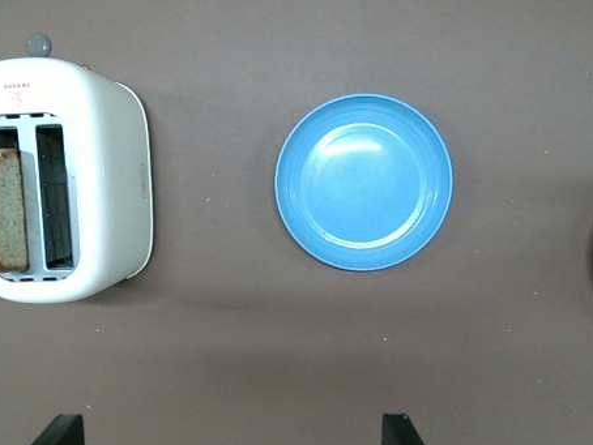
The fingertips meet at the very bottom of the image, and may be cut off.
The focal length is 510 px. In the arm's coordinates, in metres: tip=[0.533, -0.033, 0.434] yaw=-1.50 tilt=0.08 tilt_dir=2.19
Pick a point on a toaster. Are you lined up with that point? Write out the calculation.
Toaster: pixel (75, 124)
Spot straight below the gripper: (283, 238)
Gap right in the picture ≈ -0.175 m
Gap up in the picture ≈ 0.125 m
Picture right, in the arm's axes = (cos(yaw), sin(yaw)) = (cos(-1.50), sin(-1.50)) = (0.071, -0.997)
Picture up, in the arm's axes = (-sin(yaw), cos(yaw)) = (0.997, 0.071)
Move = gap right × picture right + gap up × picture up = -0.175 × (0.071, -0.997) + 0.125 × (0.997, 0.071) = (0.112, 0.183) m
Target = tip + move = (0.533, -0.033) + (0.112, 0.183) = (0.645, 0.150) m
Distance to move = √(0.112² + 0.183²) = 0.215 m
Lined up (within 0.02 m)? 0.215 ≥ 0.02, so no
